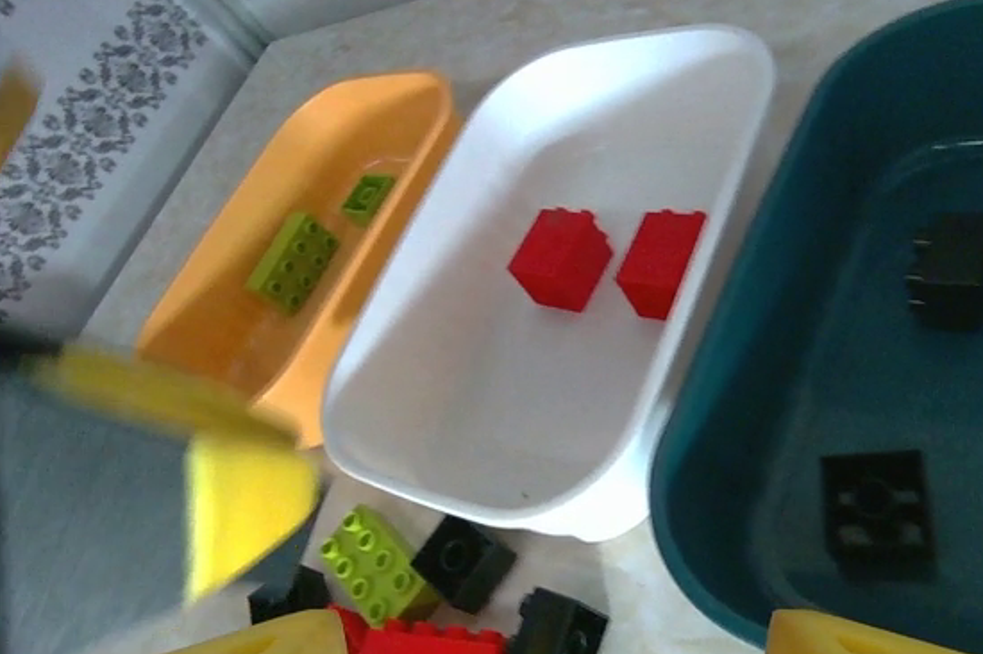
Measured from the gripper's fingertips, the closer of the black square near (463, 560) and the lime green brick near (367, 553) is the black square.
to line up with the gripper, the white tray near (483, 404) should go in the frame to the right.
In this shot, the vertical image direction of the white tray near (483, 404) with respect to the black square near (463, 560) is up.
